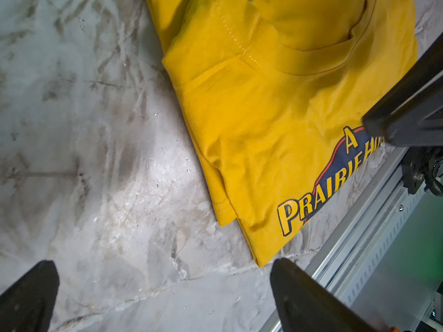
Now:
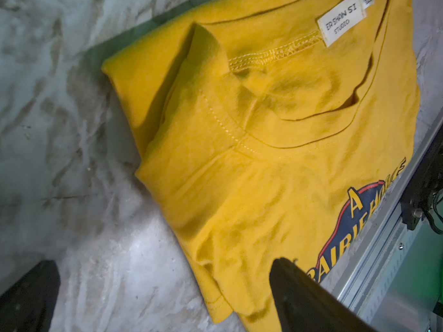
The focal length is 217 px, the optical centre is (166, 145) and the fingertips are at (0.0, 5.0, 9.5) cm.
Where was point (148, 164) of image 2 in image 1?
[173, 50]
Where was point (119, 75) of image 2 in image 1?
out of view
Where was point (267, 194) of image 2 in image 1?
[269, 111]
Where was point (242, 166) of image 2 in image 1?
[247, 76]
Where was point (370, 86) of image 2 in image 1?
[365, 29]
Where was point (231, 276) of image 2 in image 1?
[236, 180]
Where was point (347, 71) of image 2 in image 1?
[342, 10]
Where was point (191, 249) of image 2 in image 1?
[202, 143]
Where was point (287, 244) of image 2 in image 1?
[286, 162]
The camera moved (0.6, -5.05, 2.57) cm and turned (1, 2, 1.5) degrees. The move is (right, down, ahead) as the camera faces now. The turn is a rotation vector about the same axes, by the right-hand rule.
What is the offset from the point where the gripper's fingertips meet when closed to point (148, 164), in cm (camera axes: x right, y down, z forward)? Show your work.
Match in image 1: (173, 50)
Lens distortion: small, but non-square pixels can throw off triangulation
Estimated depth ≈ 9.5 cm
Right of the camera = (x - centre x) × depth / focal length = (148 - 166) × 9.5 / 217 = -0.8 cm
Down from the camera = (y - centre y) × depth / focal length = (164 - 145) × 9.5 / 217 = 0.8 cm
Offset = (right, down, depth) - fingertips = (-0.8, 0.8, 9.5) - (0.0, 5.0, 9.5) = (-0.8, -4.2, 0.0) cm
Between the fingers? no
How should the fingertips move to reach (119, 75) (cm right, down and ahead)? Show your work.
Match in image 1: out of view, so can't triangulate
Estimated depth ≈ 9.2 cm
Right of the camera ≈ -2.0 cm
Down from the camera ≈ -2.8 cm
Offset = (right, down, depth) - fingertips = (-2.0, -2.8, 9.2) - (0.0, 5.0, 9.5) = (-2.0, -7.8, -0.3) cm
Between the fingers? no
